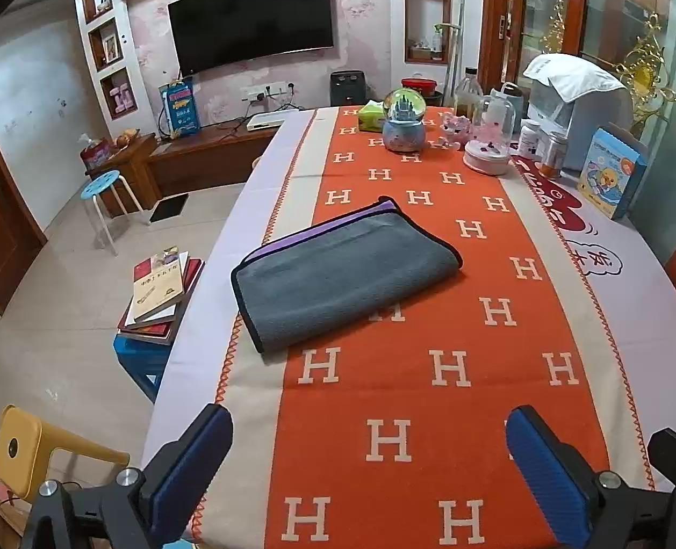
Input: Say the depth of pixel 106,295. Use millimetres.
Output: approximately 1617 mm
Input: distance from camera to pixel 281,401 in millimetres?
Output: approximately 341 mm
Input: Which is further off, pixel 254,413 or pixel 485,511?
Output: pixel 254,413
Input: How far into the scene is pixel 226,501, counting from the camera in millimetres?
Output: approximately 263 mm
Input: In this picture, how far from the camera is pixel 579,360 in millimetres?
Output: approximately 330 mm
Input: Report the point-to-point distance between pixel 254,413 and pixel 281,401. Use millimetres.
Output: approximately 34 mm
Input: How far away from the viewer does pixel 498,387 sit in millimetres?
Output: approximately 324 mm
